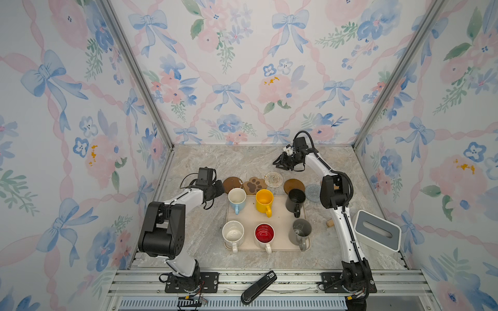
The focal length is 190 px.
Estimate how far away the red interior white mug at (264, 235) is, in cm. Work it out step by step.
Edge pixels: (261, 247), (266, 223)
Real span ≈ 9.7 cm
Span in pixels = √((266 - 261)² + (247 - 223)²) = 25 px
Distance = focal length · real span / span in pixels = 190 · 9.7 / 25 = 73.7 cm
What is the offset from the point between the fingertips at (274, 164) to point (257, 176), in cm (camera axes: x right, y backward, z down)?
-10.0, 3.4, 6.4
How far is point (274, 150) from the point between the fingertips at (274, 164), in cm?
12.9
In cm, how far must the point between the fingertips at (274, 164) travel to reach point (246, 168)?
16.1
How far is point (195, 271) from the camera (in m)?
0.671
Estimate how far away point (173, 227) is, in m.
0.476
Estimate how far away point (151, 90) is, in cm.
97.4
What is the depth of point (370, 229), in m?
0.842
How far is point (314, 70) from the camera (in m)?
0.913
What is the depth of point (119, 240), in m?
0.793
